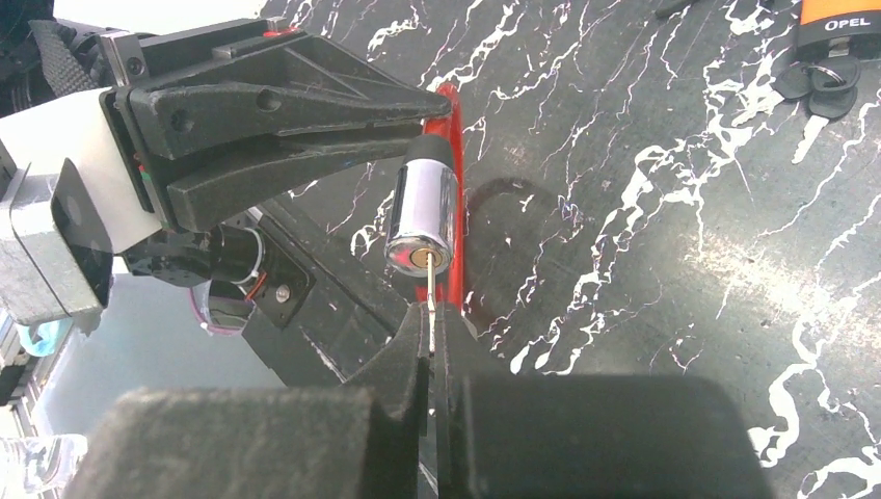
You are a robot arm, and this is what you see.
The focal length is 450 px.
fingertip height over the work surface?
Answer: 219 millimeters.
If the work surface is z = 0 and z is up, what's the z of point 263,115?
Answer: 239 millimeters.
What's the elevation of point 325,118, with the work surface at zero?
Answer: 219 millimeters.
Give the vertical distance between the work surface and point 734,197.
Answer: 0 millimeters.
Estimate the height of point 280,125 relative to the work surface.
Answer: 231 millimeters.
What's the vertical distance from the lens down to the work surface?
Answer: 346 millimeters.
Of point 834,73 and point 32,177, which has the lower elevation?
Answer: Point 834,73.
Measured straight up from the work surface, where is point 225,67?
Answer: 249 millimeters.
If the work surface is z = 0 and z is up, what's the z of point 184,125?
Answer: 262 millimeters.
